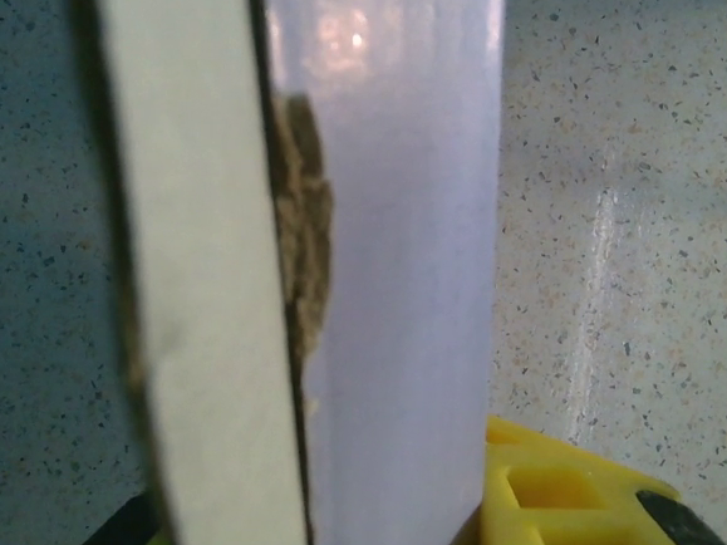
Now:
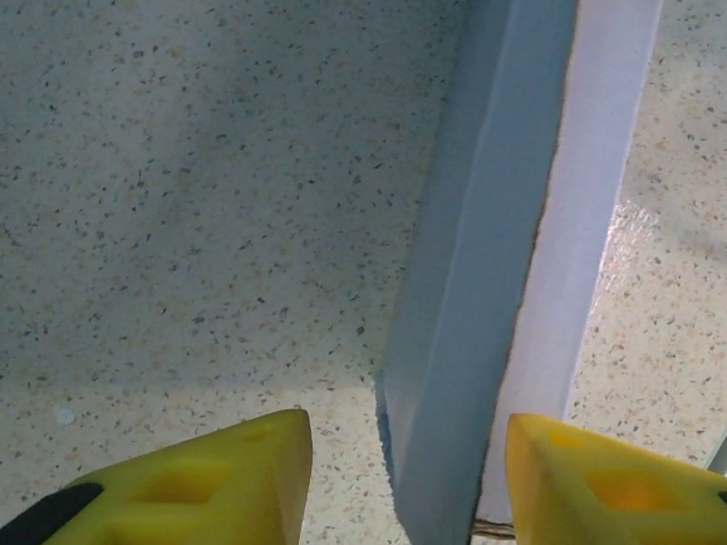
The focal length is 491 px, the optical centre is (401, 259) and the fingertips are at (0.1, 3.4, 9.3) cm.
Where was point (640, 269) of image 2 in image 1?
[668, 270]
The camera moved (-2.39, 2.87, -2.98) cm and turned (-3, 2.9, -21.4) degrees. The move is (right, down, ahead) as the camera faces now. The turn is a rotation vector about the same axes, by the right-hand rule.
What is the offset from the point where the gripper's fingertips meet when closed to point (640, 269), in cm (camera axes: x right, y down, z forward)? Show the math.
Same point in image 1: (668, 270)
Lens distortion: small
Without the rotation = (668, 270) rotated by (3, -2.9, 21.4) degrees = (619, 334)
Parallax in y = 334 − 269 = 65 px
Pixels from centre = 334 − 259 = 75 px
Depth = (focal length × move down − pixels from centre × move ahead) ÷ parallax = (491 × 2.87 − 75 × (-2.98)) ÷ 65 = (1409.17 − (-223.5)) ÷ 65 = 1632.67 ÷ 65 = 25.1 cm
Right of the camera = (x − centre x) × depth ÷ focal length = (640 − 401) × 25.1 ÷ 491 = 12.2 cm
Down from the camera = (y − centre y) × depth ÷ focal length = (269 − 259) × 25.1 ÷ 491 = 0.5 cm
From the fingertips = (right, down, depth) − fingertips = (12.2, 0.5, 25.1) − (0.1, 3.4, 9.3) = (12.1, -2.9, 15.8) cm
Between the fingers? no
